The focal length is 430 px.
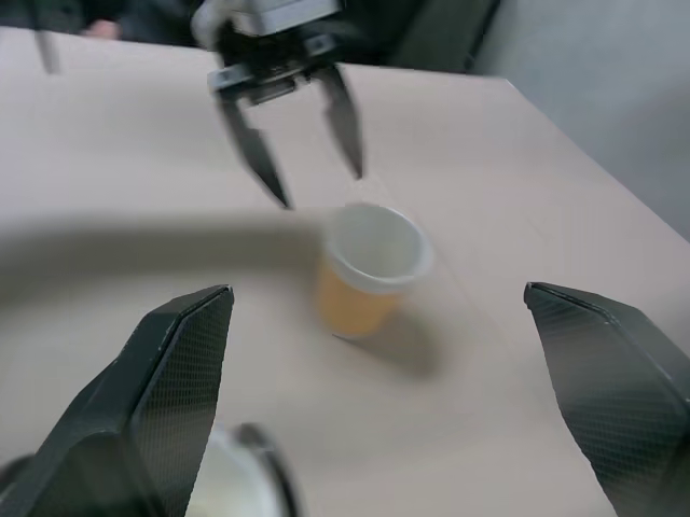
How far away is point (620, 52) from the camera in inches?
35.15

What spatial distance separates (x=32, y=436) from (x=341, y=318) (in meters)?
0.20

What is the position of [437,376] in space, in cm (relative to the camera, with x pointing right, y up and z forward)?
(7.5, -9.0, 32.5)

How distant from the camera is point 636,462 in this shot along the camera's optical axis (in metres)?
0.07

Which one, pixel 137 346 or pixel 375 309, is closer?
pixel 137 346

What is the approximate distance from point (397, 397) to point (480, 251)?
20.2cm

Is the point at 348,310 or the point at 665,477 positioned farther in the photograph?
the point at 348,310

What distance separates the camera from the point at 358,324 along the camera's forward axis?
311 millimetres

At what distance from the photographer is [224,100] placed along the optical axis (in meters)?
0.25

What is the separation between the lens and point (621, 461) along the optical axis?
0.230ft

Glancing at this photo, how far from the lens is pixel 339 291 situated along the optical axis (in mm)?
288

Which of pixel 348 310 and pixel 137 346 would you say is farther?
pixel 348 310

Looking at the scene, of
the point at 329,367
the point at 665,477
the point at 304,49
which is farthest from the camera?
the point at 329,367

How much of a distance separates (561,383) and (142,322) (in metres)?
0.08

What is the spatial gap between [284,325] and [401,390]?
9.8 cm

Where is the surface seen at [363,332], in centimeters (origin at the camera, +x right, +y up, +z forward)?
(1.8, -5.6, 32.4)

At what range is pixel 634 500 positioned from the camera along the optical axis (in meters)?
0.07

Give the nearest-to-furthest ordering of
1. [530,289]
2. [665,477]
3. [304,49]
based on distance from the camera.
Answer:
[665,477]
[530,289]
[304,49]

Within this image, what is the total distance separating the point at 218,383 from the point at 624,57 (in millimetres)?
1109

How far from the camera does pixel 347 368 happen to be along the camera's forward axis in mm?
309

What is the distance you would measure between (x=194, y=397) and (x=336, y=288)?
21.3 centimetres

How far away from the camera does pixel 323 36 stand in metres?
0.25

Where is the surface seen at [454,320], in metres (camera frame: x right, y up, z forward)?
(0.099, -0.054, 0.368)
